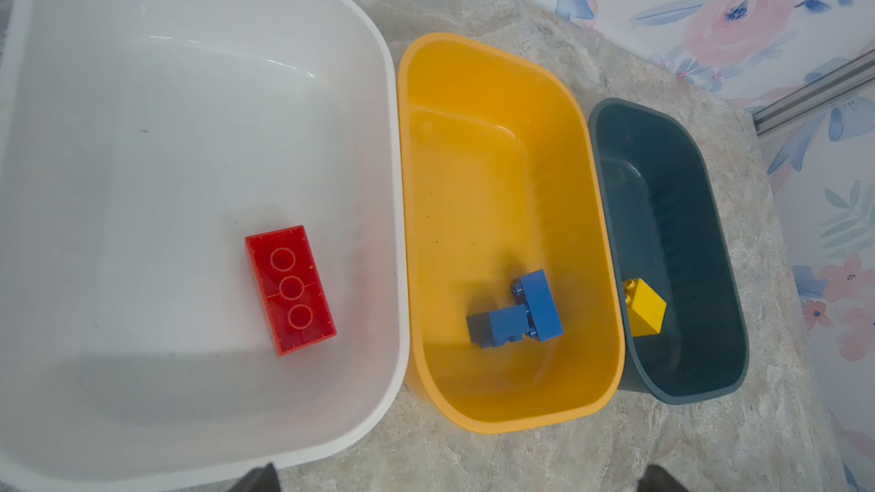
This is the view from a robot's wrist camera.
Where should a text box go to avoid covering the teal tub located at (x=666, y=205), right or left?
Left.
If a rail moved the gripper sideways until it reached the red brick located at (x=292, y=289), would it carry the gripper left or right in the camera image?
Left.
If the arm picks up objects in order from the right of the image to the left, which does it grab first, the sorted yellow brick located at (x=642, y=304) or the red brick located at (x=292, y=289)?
The sorted yellow brick.
